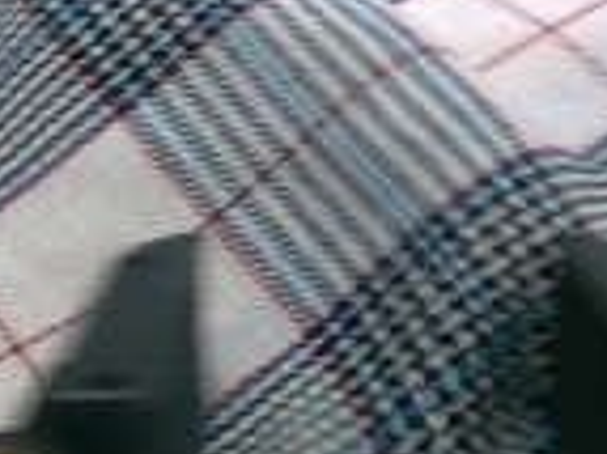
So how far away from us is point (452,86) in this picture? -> 5.0 inches
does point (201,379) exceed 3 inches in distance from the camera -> yes
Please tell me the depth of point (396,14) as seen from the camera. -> 5.4 inches
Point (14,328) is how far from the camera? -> 4.5 inches
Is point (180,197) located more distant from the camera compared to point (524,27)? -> no
